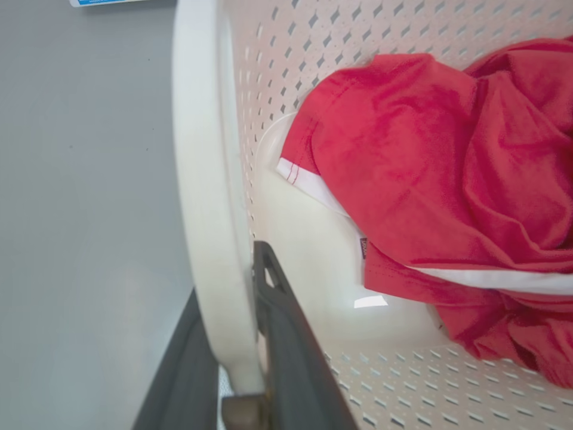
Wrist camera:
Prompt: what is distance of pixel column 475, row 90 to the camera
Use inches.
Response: It's about 7.9 inches away.

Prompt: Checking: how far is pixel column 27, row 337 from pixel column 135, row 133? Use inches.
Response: I'd say 6.6 inches.

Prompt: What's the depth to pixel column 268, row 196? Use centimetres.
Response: 20.8 centimetres, roughly.

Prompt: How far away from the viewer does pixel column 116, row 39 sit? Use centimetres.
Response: Somewhere near 22.6 centimetres.

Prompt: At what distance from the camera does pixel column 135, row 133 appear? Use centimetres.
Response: It's about 21.8 centimetres away.

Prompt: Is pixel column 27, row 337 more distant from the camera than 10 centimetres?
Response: yes

